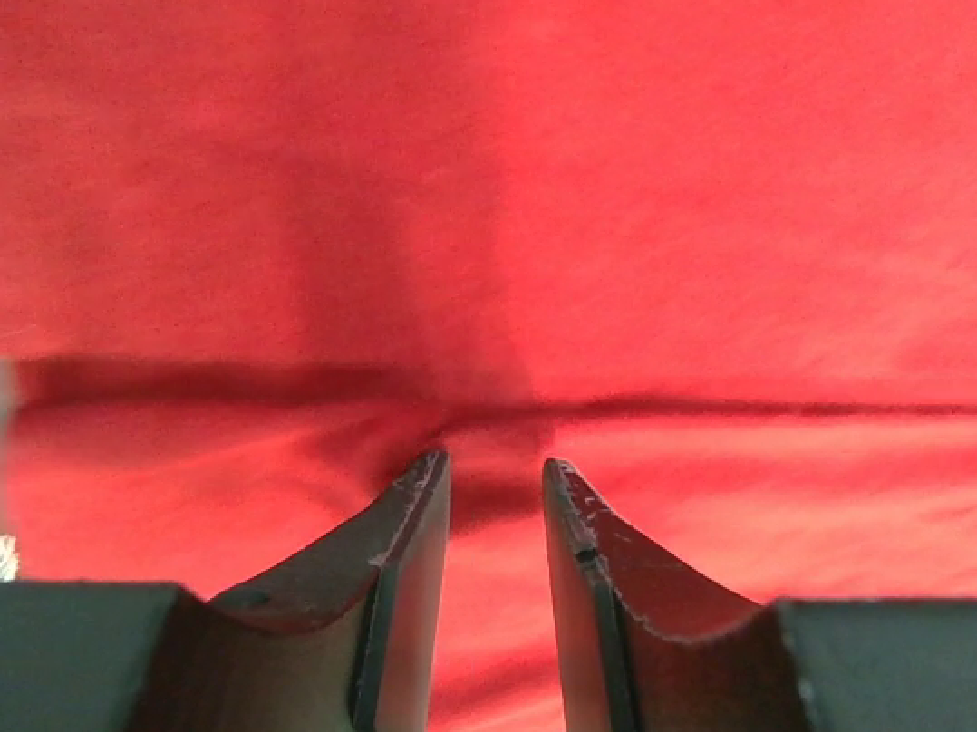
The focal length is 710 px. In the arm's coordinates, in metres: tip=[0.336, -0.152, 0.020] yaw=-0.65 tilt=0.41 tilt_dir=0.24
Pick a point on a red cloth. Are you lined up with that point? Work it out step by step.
Red cloth: pixel (296, 218)
Going straight down, the gripper lands at: (484, 456)
Offset right in the picture ≈ -0.033 m
Offset up in the picture ≈ 0.057 m
Picture right, in the arm's axes = (cos(yaw), sin(yaw)) = (cos(-0.65), sin(-0.65)) = (0.796, -0.605)
Picture up, in the arm's axes = (-sin(yaw), cos(yaw)) = (0.605, 0.796)
Move = offset right · picture right + offset up · picture up = -0.033 · (0.796, -0.605) + 0.057 · (0.605, 0.796) = (0.008, 0.065) m
Target = tip + move = (0.336, -0.152) + (0.008, 0.065) = (0.344, -0.087) m
Distance to move = √(0.008² + 0.065²) = 0.065 m
Lined up (within 0.02 m)? 0.065 ≥ 0.02, so no
